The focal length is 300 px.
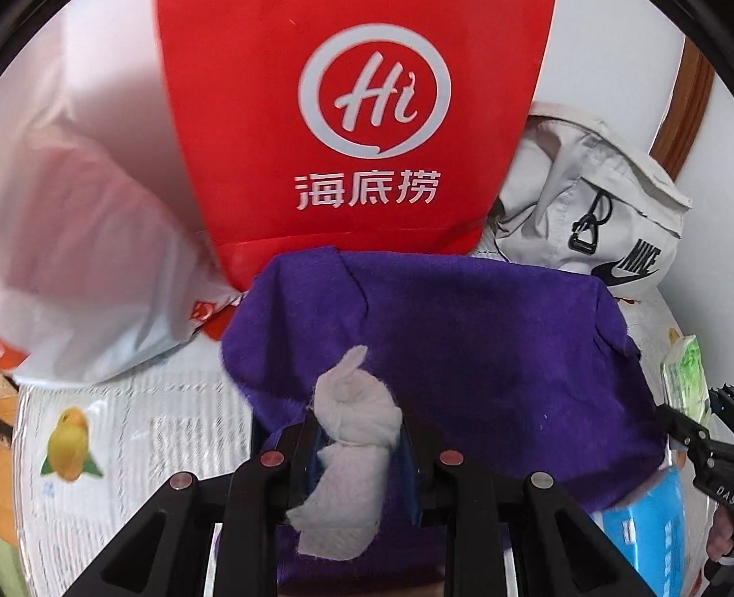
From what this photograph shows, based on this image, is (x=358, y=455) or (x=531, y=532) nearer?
(x=531, y=532)

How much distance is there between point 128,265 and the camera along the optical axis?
139 mm

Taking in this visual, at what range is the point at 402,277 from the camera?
233 millimetres

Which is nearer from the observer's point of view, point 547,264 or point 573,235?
point 573,235

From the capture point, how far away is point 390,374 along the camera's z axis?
0.200 m

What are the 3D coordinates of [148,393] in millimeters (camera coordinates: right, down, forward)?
(-162, 67, 173)

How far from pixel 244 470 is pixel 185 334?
0.555 feet

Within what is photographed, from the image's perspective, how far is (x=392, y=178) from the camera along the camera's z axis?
0.615ft

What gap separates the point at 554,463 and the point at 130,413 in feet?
1.051

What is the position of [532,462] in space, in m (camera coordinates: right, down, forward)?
(0.121, 0.115, 0.169)

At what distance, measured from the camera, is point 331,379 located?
0.353 ft

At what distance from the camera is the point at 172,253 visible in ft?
0.583

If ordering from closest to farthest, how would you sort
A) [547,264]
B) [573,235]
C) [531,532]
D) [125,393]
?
1. [531,532]
2. [125,393]
3. [573,235]
4. [547,264]

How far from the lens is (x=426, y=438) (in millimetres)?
85

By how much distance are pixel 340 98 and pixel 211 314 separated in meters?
0.181

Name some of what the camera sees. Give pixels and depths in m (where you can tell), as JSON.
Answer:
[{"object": "white plastic bag", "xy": [70, 228]}, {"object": "crumpled white tissue", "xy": [352, 445], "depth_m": 0.088}, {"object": "red paper bag", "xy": [359, 114], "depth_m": 0.147}, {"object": "purple towel", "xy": [463, 356], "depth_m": 0.219}]

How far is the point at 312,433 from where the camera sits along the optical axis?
86mm

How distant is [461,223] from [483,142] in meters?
0.073
